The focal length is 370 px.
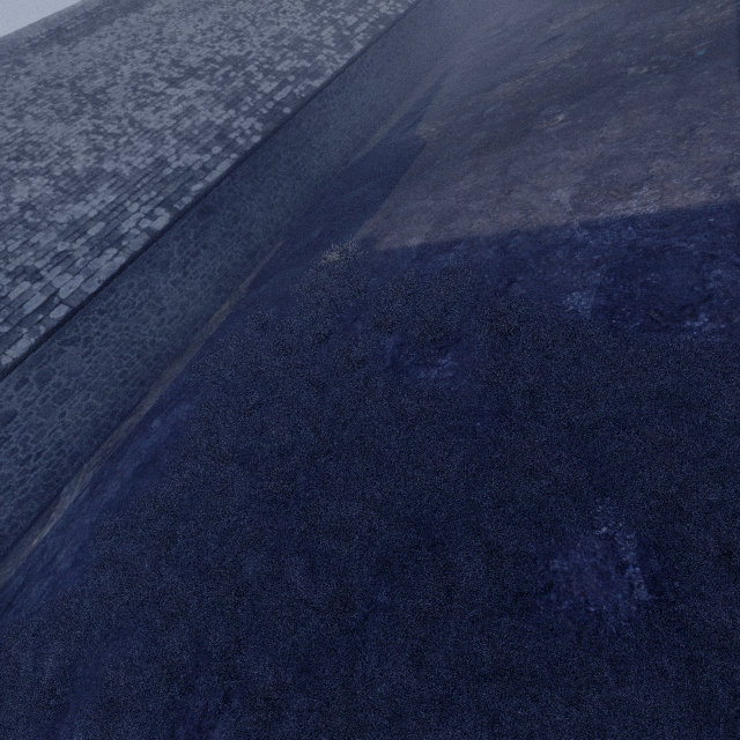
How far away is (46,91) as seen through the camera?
40.1 feet

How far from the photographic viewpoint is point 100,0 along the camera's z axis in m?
14.4

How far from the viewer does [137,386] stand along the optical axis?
1108cm

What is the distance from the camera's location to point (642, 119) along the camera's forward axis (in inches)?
316

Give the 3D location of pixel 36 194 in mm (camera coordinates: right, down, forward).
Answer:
(-9558, -5019, 10602)

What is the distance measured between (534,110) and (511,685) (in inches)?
529

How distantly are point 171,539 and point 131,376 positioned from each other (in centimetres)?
645

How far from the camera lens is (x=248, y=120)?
1332 centimetres

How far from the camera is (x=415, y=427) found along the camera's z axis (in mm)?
5375

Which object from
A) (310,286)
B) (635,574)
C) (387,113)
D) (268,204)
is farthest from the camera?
(387,113)

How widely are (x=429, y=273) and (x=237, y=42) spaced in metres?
14.7

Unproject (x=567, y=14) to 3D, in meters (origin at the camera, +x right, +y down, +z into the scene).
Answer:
(8.14, -14.68, 15.28)

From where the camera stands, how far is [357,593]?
4160 millimetres

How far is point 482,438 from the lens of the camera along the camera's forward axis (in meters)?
5.06

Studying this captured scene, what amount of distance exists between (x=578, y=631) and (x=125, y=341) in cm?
1205

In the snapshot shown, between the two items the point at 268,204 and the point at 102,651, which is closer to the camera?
the point at 102,651

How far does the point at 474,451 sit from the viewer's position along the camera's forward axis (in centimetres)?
457

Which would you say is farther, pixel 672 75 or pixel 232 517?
pixel 672 75

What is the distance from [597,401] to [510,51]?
1826cm

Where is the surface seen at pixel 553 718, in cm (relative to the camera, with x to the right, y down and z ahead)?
(142, 269, 286)

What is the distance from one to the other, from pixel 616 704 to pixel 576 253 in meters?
6.08

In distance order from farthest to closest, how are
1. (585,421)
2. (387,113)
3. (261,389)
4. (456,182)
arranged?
1. (387,113)
2. (456,182)
3. (261,389)
4. (585,421)

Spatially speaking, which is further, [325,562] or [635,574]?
[325,562]
